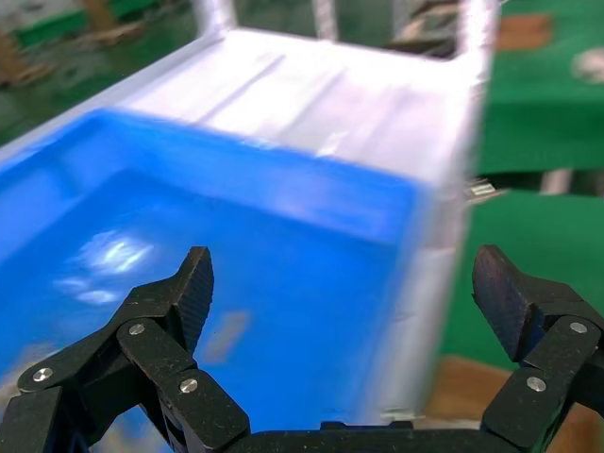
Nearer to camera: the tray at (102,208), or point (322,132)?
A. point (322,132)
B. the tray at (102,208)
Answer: B
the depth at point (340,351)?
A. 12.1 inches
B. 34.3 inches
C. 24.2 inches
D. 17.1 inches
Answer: A
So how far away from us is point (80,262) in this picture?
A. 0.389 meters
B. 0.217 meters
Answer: A
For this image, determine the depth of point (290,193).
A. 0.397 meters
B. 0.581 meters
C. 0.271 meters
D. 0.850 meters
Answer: A
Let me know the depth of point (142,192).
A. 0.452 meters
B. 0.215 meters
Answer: A
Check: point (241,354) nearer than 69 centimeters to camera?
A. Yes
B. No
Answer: A
